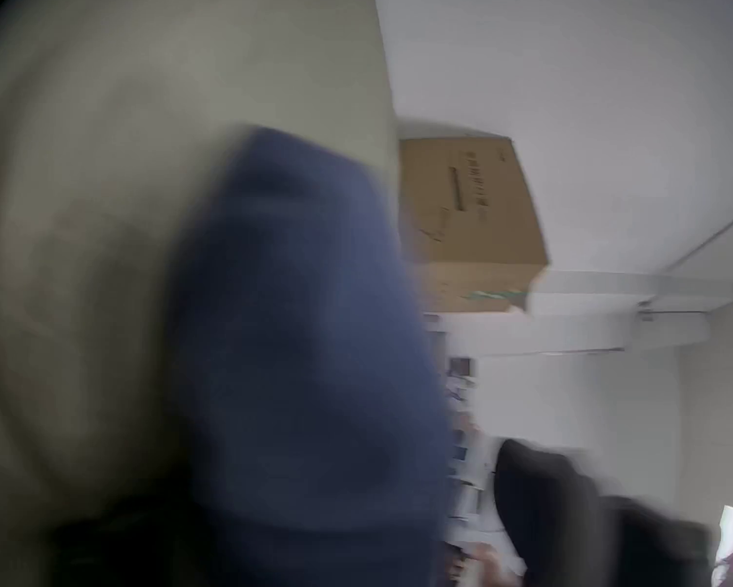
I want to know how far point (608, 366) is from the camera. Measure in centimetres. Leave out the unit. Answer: 264.7
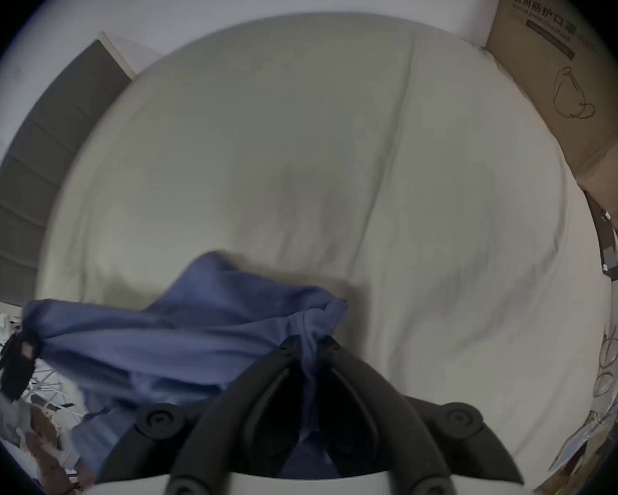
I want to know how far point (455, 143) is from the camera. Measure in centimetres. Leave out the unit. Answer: 15.4
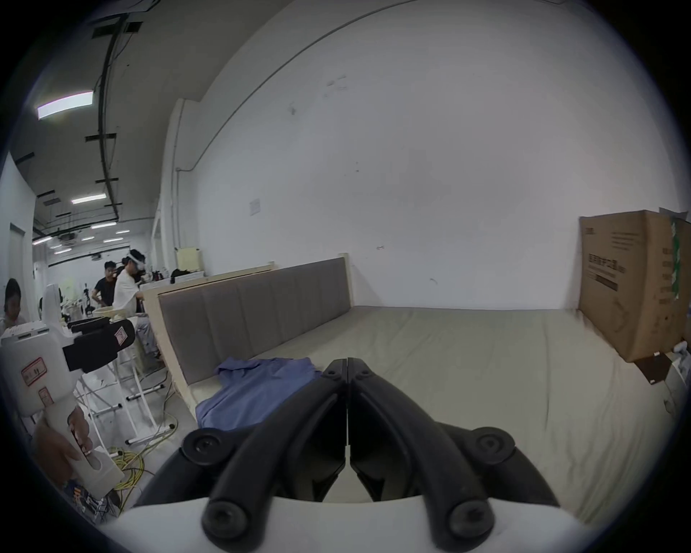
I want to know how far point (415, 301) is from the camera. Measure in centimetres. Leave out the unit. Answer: 123.0
